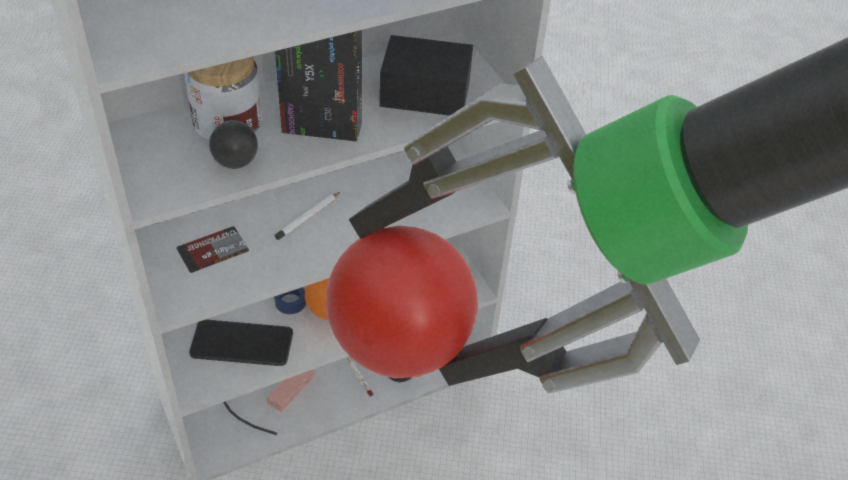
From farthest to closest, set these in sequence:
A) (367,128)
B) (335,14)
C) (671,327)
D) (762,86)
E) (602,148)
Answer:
(367,128), (335,14), (671,327), (602,148), (762,86)

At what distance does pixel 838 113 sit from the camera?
26.5 centimetres

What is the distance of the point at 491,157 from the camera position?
0.33 meters

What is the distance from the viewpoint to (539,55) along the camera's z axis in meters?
1.20

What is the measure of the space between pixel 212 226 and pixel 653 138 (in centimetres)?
112.0

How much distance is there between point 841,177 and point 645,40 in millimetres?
2215

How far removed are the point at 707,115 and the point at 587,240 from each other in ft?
5.39

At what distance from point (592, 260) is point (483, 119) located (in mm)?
1584

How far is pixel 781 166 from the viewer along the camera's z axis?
277 millimetres

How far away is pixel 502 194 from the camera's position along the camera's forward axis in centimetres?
140.2

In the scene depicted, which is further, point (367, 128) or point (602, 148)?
point (367, 128)

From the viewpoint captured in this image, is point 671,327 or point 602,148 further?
point 671,327

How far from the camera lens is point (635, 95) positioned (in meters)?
2.24

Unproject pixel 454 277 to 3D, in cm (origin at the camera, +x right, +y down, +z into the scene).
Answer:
(1.2, 1.4, 36.6)

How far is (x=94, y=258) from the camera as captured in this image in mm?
1828

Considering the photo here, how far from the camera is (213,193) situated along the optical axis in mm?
1123

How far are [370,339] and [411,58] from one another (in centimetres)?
90.0

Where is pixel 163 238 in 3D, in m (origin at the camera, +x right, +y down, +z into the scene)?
(-0.359, -0.002, 1.333)

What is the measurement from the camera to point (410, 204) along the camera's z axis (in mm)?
361

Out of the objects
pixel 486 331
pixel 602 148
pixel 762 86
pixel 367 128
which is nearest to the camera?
pixel 762 86

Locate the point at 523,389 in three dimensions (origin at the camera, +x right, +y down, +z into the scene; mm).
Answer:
(172, 258, 1667)

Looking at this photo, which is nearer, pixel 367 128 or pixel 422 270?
pixel 422 270

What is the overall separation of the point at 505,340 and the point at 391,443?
4.100ft
